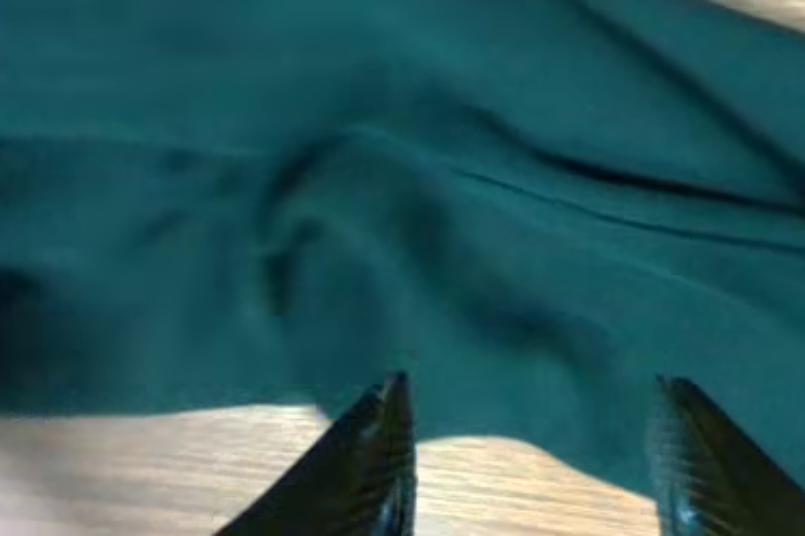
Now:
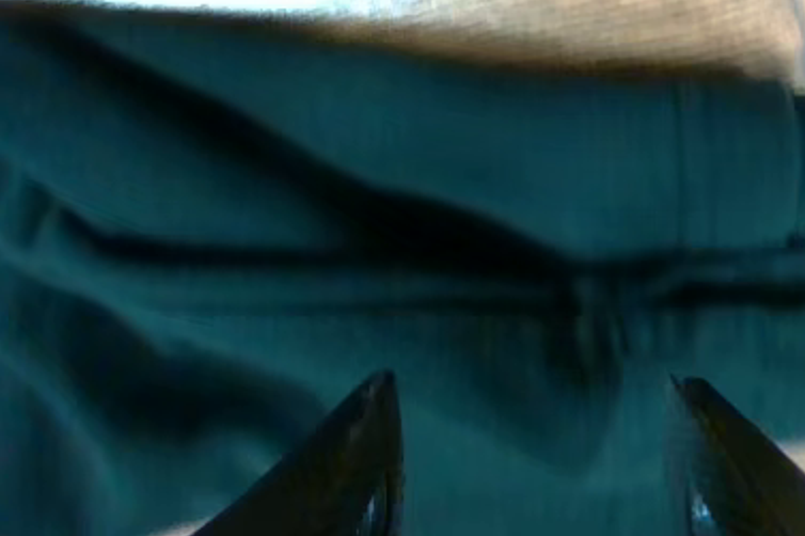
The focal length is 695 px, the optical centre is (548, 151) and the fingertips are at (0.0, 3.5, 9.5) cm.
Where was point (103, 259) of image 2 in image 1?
[541, 170]
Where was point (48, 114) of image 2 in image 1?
[537, 42]
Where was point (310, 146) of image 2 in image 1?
[751, 114]
